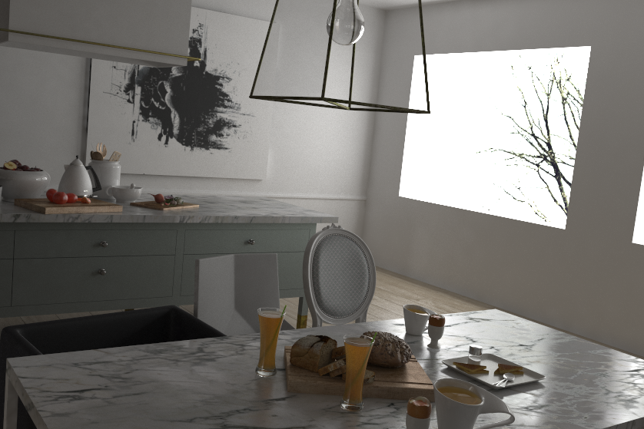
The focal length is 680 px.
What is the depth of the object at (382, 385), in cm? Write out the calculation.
Edge pixels: (285, 369), (432, 384)
Real size: about 38.3 cm
Size in pixels = sqrt((432 - 285)^2 + (384 - 369)^2) = 148 px
Distance = focal length * real size / size in pixels = 680 * 38.3 / 148 = 176.0 cm
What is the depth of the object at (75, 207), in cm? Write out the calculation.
Edge pixels: (15, 205), (122, 207)
Real size: about 51.2 cm
Size in pixels = sqrt((122 - 15)^2 + (207 - 205)^2) = 107 px
Distance = focal length * real size / size in pixels = 680 * 51.2 / 107 = 325.4 cm
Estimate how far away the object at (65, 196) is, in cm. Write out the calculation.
Edge pixels: (46, 194), (89, 203)
Real size: about 21.2 cm
Size in pixels = sqrt((89 - 46)^2 + (203 - 194)^2) = 44 px
Distance = focal length * real size / size in pixels = 680 * 21.2 / 44 = 327.6 cm
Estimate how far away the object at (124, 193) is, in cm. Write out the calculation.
Edge pixels: (106, 194), (142, 191)
Real size: about 19.2 cm
Size in pixels = sqrt((142 - 106)^2 + (194 - 191)^2) = 36 px
Distance = focal length * real size / size in pixels = 680 * 19.2 / 36 = 362.7 cm
